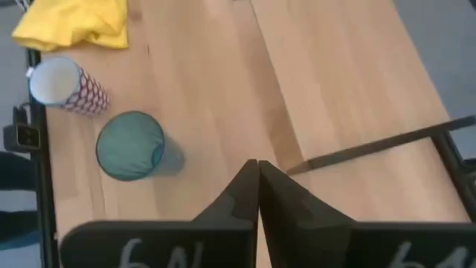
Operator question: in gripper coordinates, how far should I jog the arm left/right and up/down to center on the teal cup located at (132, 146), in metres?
Go 0.143 metres to the left and 0.066 metres down.

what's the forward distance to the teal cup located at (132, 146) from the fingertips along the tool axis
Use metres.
0.182 metres in the pointing direction.

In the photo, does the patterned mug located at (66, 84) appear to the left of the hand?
yes

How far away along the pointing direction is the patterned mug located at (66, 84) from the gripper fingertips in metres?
Around 0.292 metres to go.

